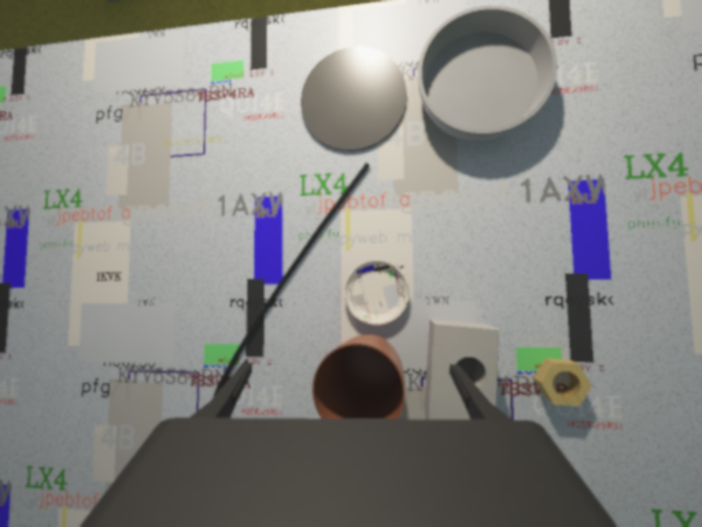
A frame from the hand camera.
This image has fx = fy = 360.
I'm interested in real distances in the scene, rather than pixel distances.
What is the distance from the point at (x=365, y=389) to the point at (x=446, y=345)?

About 4 inches

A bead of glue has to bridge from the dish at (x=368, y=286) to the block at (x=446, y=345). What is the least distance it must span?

About 1 inch

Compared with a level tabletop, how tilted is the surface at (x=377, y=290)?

About 0°

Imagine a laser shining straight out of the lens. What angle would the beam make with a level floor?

About 80°

